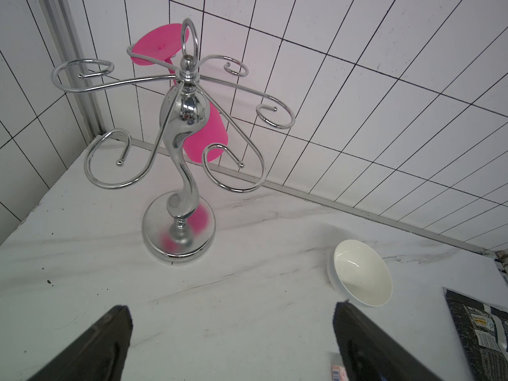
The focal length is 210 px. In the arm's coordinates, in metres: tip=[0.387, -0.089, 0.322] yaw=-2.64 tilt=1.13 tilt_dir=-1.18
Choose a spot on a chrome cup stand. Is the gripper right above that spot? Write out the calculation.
Chrome cup stand: pixel (178, 225)
Spot straight below the gripper: (179, 348)
Gap right in the picture ≈ -0.026 m
Gap up in the picture ≈ 0.185 m
Picture right, in the arm's axes = (cos(yaw), sin(yaw)) = (cos(-2.64), sin(-2.64)) = (-0.877, -0.481)
Picture up, in the arm's axes = (-sin(yaw), cos(yaw)) = (0.481, -0.877)
Move = gap right × picture right + gap up × picture up = -0.026 × (-0.877, -0.481) + 0.185 × (0.481, -0.877) = (0.112, -0.150) m
Target = tip + move = (0.387, -0.089) + (0.112, -0.150) = (0.499, -0.239) m
Distance to move = √(0.112² + (-0.150)²) = 0.187 m
Lined up (within 0.02 m)? 0.187 ≥ 0.02, so no
